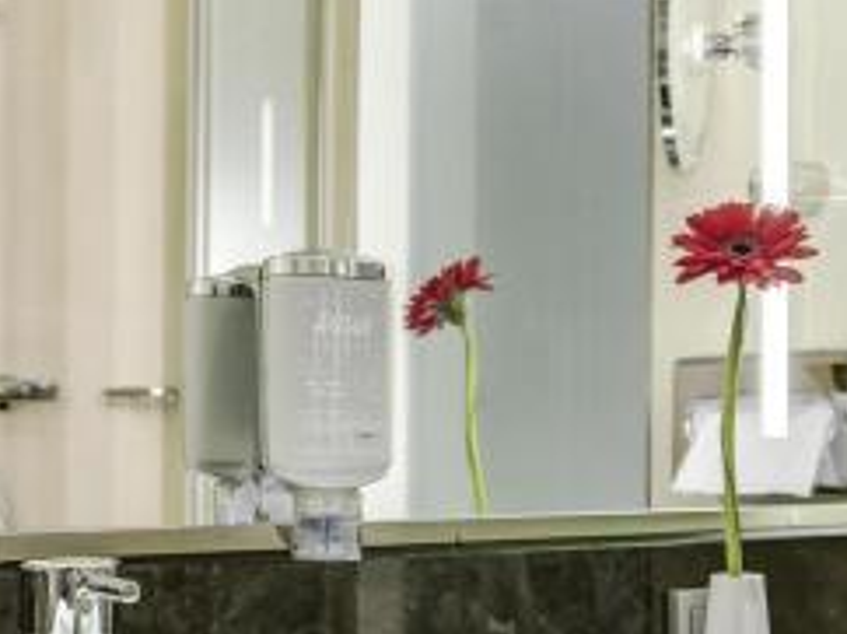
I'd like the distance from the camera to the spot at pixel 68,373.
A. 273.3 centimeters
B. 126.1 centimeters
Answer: B.
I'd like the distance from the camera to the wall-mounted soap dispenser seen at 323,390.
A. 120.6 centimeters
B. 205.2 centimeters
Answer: A.
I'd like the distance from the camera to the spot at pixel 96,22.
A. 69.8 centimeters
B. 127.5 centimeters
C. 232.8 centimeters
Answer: B.
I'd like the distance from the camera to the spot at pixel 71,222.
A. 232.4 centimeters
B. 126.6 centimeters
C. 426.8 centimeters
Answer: B.
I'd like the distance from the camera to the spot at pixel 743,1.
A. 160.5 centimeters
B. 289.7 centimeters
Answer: A.
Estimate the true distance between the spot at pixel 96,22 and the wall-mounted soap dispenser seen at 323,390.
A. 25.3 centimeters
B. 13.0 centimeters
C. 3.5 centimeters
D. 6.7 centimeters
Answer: A.
